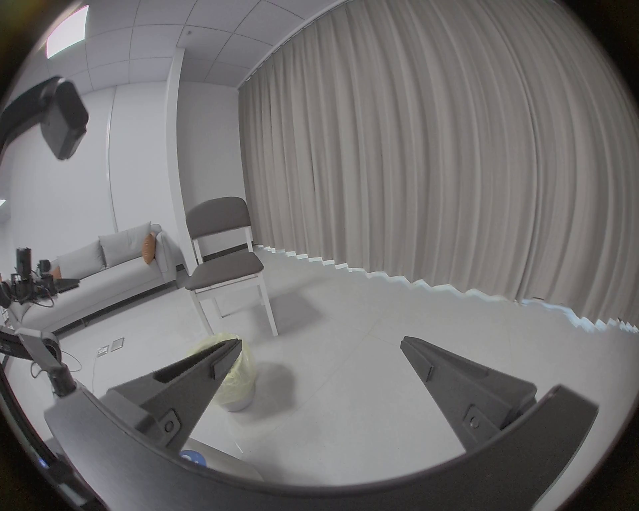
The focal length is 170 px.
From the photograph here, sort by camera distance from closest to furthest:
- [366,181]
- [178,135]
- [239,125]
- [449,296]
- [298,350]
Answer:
[298,350] < [449,296] < [366,181] < [178,135] < [239,125]

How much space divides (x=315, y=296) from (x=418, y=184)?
3.679 feet

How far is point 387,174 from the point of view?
48.01 inches

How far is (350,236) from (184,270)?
7.833 feet

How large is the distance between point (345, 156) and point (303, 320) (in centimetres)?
136.5

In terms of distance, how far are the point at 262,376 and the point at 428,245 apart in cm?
134.7

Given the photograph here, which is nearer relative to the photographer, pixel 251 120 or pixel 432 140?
pixel 432 140

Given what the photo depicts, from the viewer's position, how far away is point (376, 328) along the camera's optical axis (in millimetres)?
911

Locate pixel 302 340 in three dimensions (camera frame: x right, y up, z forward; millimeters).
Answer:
(-90, -462, 893)

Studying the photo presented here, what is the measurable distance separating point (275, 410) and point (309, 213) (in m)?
1.77

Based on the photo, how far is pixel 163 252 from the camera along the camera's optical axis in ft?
4.58

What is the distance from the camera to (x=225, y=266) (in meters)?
0.83

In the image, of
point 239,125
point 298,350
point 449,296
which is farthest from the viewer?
point 239,125

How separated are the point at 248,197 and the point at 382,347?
2866 millimetres

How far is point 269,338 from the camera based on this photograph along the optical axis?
0.92m

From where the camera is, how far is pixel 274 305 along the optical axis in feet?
4.03

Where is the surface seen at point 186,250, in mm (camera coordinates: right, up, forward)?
(-1457, 70, 1627)

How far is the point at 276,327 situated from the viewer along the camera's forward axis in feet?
3.30

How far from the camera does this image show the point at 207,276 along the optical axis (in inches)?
28.43

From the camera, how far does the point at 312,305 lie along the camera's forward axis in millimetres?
1202

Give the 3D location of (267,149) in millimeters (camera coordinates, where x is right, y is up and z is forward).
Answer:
(-688, 1436, 2055)

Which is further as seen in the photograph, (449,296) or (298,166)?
(298,166)

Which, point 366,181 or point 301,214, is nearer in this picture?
point 366,181
